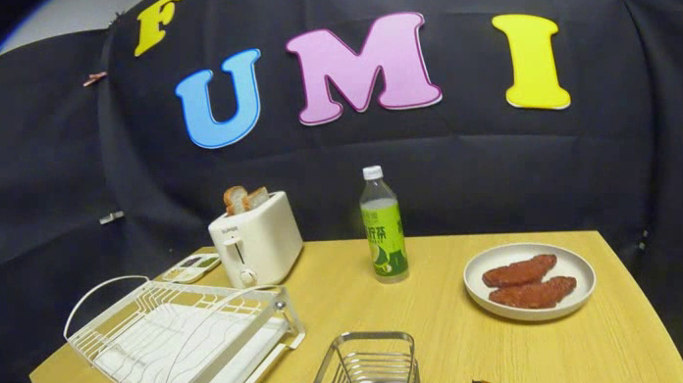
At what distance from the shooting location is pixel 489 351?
295mm

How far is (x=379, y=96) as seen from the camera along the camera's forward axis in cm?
72.0

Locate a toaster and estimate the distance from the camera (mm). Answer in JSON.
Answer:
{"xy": [254, 238], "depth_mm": 566}

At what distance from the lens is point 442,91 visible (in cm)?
67.6

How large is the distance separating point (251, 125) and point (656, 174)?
1078 mm

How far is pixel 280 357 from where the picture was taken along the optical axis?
0.37 meters

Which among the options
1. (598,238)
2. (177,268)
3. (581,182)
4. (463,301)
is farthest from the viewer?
(177,268)

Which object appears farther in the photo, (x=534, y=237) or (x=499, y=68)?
(x=499, y=68)

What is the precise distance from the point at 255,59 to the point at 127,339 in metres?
0.81

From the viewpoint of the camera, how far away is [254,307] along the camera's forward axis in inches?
20.05

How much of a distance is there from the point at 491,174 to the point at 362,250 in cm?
35.6

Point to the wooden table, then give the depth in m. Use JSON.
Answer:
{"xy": [619, 365], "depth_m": 0.193}

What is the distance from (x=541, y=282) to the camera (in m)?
0.39

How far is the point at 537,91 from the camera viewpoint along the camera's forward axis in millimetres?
608

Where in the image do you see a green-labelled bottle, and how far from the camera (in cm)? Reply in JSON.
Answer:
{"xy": [383, 226], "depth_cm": 48.8}

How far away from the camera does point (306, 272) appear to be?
24.59 inches

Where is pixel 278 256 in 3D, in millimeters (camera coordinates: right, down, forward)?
(-124, 137, 598)

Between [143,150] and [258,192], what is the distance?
65.7 centimetres

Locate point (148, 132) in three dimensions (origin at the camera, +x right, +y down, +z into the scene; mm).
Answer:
(-680, -279, 973)

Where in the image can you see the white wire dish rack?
(180, 352)

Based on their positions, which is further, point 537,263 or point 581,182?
point 581,182
